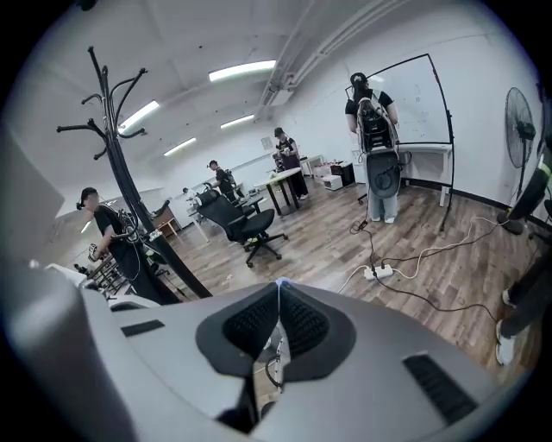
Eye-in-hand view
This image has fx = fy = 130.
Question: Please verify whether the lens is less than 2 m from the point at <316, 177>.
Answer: no

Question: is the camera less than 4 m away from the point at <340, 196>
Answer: yes

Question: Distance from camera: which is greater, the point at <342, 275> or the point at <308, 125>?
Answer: the point at <308, 125>

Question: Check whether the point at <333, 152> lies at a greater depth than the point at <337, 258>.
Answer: yes

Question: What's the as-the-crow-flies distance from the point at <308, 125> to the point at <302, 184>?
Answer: roughly 2.18 m

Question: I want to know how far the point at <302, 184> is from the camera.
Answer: roughly 2.86 m

